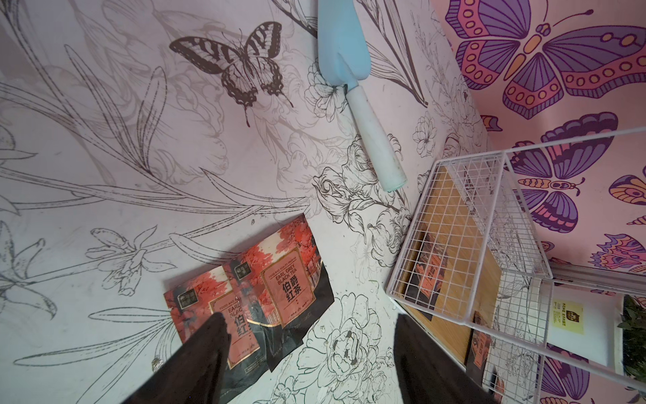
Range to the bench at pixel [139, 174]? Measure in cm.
approx. 13.5 cm
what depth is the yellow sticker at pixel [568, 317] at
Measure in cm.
approx. 50.5 cm
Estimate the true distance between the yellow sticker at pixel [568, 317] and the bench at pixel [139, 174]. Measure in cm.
approx. 81.5 cm
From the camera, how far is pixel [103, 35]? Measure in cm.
approx. 12.7 cm
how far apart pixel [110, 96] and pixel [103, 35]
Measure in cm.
approx. 3.2 cm
